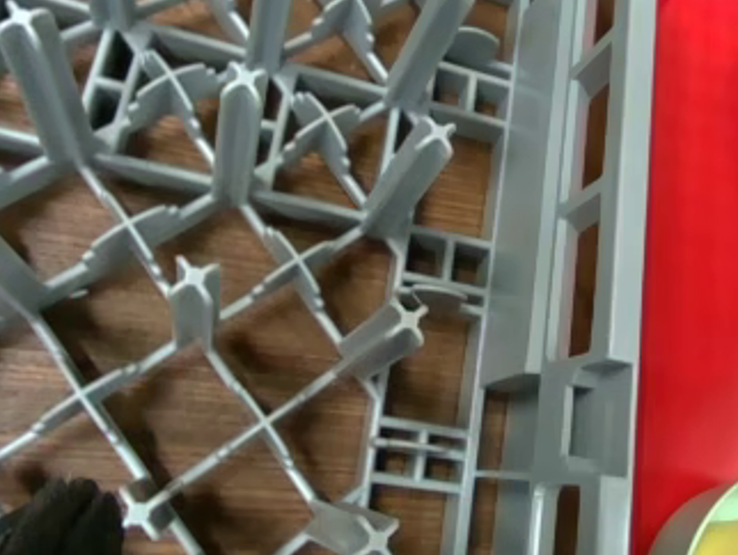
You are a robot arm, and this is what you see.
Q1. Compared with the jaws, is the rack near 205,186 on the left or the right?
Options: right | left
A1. left

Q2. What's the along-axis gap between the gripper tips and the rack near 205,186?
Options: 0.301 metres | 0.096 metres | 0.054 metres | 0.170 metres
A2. 0.170 metres

